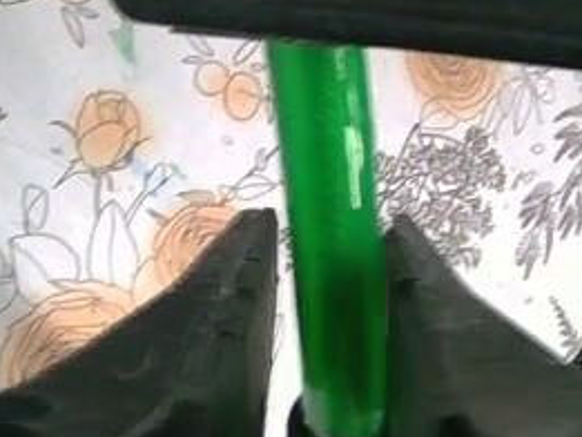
pixel (139, 335) camera range (inches) = 4
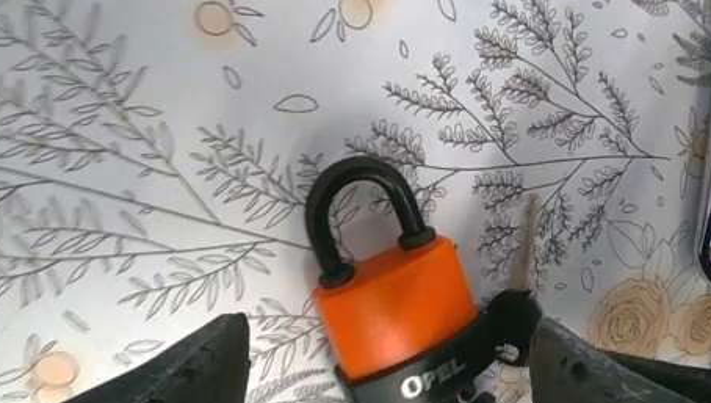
pixel (429, 334) camera range (inches) = 7
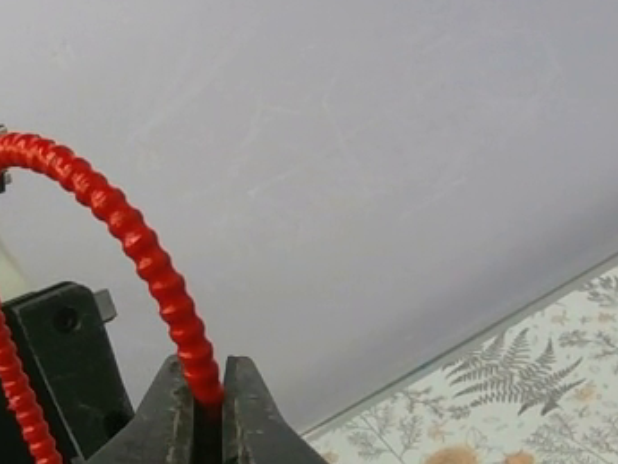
pixel (400, 434) camera range (inches) = 27
